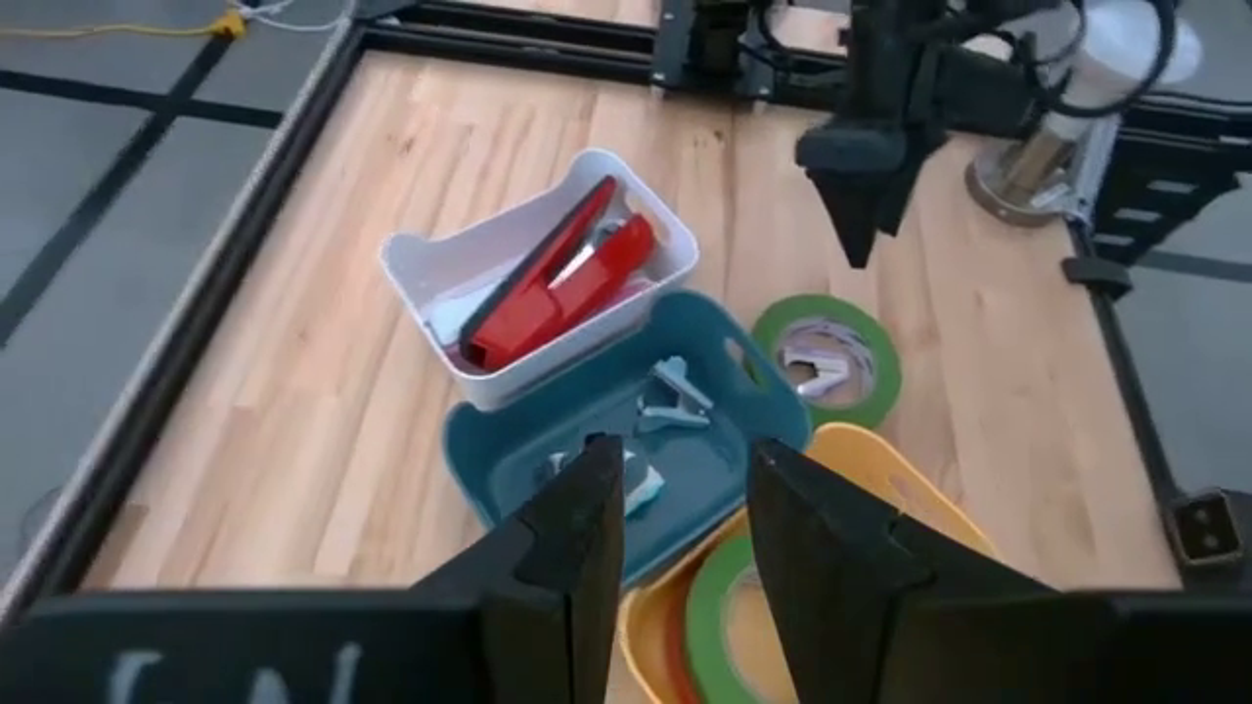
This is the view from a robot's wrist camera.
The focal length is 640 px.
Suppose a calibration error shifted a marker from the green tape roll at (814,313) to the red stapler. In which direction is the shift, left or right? left
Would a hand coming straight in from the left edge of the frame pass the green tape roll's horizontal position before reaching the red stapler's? no
